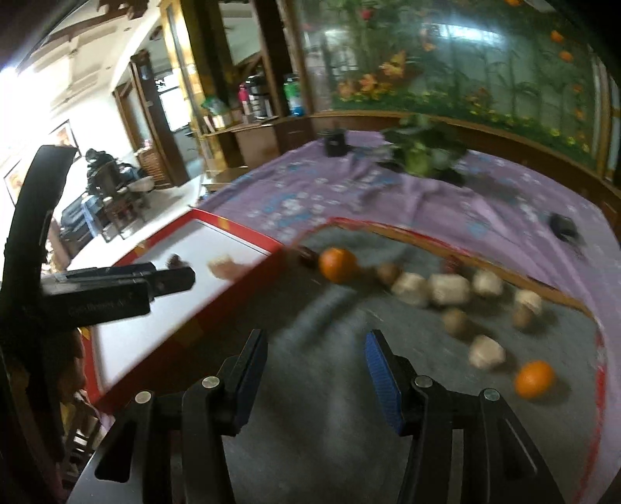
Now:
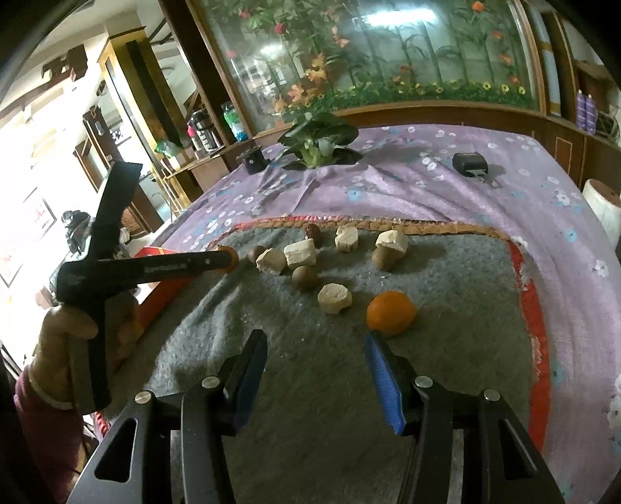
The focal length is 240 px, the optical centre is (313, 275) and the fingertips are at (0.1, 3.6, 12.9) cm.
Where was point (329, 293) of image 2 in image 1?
[490, 350]
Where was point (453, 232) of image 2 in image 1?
[564, 303]
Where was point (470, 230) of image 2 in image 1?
[576, 306]
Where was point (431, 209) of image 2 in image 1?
[544, 270]
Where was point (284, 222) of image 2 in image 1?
[408, 237]
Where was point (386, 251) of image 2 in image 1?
[528, 313]
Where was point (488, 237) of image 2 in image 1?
[585, 316]
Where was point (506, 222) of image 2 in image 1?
[590, 300]
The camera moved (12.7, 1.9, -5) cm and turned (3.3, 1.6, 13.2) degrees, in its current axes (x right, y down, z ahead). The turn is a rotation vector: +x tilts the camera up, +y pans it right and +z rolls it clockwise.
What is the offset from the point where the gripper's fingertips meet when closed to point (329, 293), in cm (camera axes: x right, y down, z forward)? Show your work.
In image 1: (490, 350)
Lens distortion: too large to triangulate
Estimated depth ≈ 19.3 cm
Right of the camera = (x - centre x) × depth / focal length = (329 - 313) × 19.3 / 240 = 1.3 cm
Down from the camera = (y - centre y) × depth / focal length = (293 - 275) × 19.3 / 240 = 1.4 cm
From the fingertips = (right, down, depth) - fingertips = (1.3, 1.4, 19.3) - (0.1, 3.6, 12.9) = (1.2, -2.2, 6.4) cm
Between the fingers? no
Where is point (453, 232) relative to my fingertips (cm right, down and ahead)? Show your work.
In image 1: (564, 303)
Lens distortion: too large to triangulate
Estimated depth ≈ 19.9 cm
Right of the camera ≈ 13.4 cm
Down from the camera ≈ -4.1 cm
From the fingertips = (right, down, depth) - fingertips = (13.4, -4.1, 19.9) - (0.1, 3.6, 12.9) = (13.3, -7.7, 7.0) cm
Between the fingers? no
